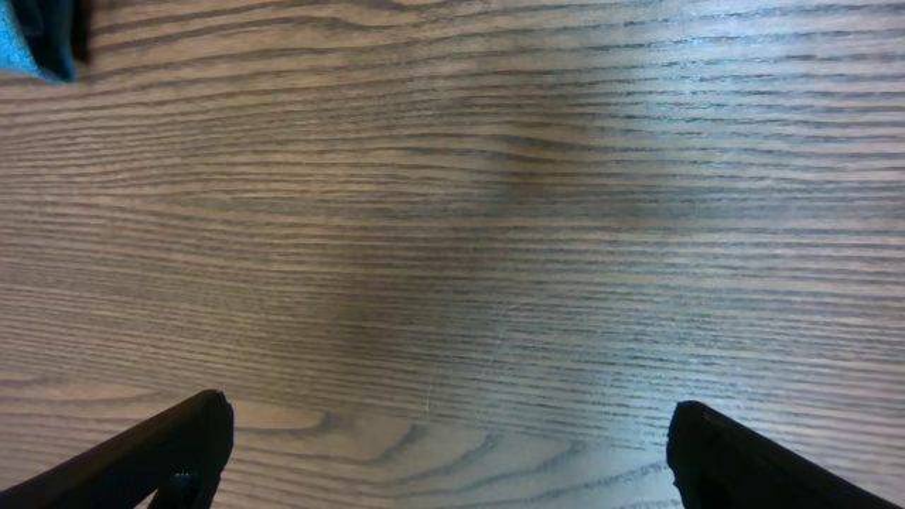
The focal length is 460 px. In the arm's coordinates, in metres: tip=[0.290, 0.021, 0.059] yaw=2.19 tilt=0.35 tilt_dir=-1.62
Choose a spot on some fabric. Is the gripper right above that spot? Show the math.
Fabric: pixel (23, 33)
Spot straight below the gripper: (505, 308)
Error right in the picture ≈ -0.155 m
Error up in the picture ≈ 0.089 m
Picture right, in the arm's axes = (cos(yaw), sin(yaw)) = (cos(2.19), sin(2.19)) = (-0.580, 0.814)
Picture up, in the arm's axes = (-sin(yaw), cos(yaw)) = (-0.814, -0.580)
Move = error right * picture right + error up * picture up = -0.155 * (-0.580, 0.814) + 0.089 * (-0.814, -0.580) = (0.017, -0.178) m
Target = tip + move = (0.290, 0.021) + (0.017, -0.178) = (0.307, -0.157) m
Length of the move = sqrt(0.017^2 + (-0.178)^2) = 0.179 m
Lined up (within 0.02 m)? 0.179 >= 0.02, so no
